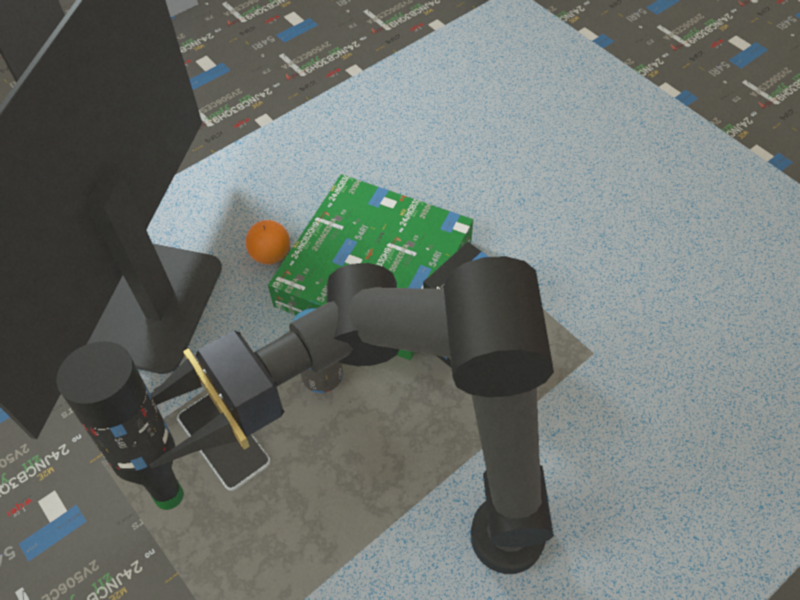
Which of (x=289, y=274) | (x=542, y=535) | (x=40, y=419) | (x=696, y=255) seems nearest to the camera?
(x=542, y=535)

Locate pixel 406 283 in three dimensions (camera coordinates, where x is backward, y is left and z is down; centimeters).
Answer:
(-119.7, -1.0, -2.5)

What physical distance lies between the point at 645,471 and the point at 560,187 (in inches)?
20.25

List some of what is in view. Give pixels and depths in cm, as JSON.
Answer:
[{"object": "monitor", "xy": [84, 208], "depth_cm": 100.8}]

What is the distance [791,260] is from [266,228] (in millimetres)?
838

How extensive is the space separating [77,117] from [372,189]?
484 mm

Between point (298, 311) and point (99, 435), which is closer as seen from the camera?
point (99, 435)

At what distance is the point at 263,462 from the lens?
1.102 metres

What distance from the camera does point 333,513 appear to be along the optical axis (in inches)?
42.13

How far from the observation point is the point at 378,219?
4.148ft

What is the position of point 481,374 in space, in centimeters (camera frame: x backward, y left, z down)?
(-57.5, -5.8, 5.3)

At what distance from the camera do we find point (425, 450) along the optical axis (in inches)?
43.97

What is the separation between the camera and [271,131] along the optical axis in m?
1.459

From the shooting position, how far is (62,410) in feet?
6.318

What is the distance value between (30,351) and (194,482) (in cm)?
28.5

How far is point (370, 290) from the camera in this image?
30.43 inches

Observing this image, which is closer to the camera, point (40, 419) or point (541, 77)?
point (40, 419)

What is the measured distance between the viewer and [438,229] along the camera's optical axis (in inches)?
49.28
